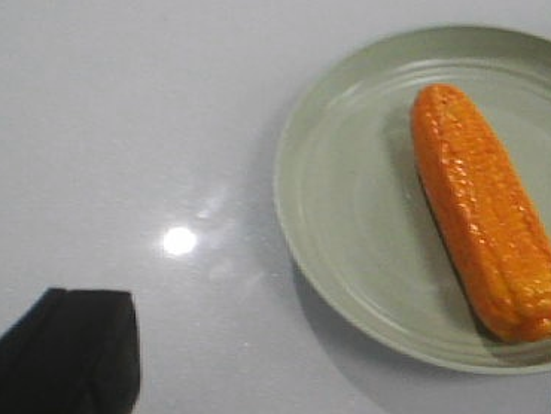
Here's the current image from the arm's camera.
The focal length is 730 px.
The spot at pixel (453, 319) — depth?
32.2 cm
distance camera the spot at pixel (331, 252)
34.1 cm
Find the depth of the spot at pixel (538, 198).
35.1 cm
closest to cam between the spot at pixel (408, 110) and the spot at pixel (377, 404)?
the spot at pixel (377, 404)
